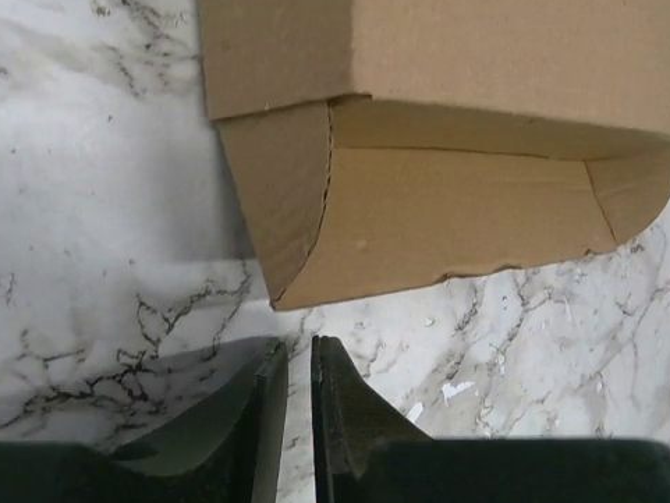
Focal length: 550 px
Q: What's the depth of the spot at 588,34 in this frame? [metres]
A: 0.137 m
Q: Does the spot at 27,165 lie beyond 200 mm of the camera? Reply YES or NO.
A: NO
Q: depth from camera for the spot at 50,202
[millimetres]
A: 111 mm
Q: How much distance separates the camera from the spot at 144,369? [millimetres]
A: 127 mm
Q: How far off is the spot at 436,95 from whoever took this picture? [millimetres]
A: 103 mm
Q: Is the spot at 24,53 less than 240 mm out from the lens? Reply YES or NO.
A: YES
